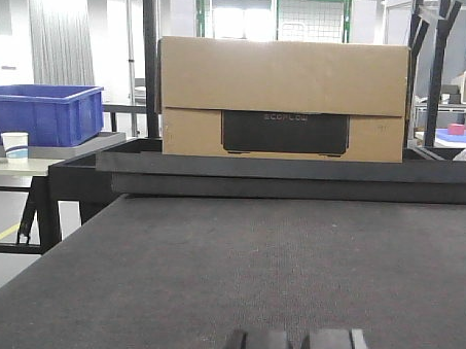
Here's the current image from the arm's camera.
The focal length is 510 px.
Tell me the width of the cardboard box near (289, 100) in the real world. (in cm) Answer in JSON.
Answer:
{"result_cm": 21}
how far the cardboard box near (289, 100) from the paper cup near (14, 141)
(in cm) Answer in JSON.
Answer:
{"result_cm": 81}
Check the length of the cardboard box near (289, 100). (in cm) Answer in JSON.
Answer:
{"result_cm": 44}
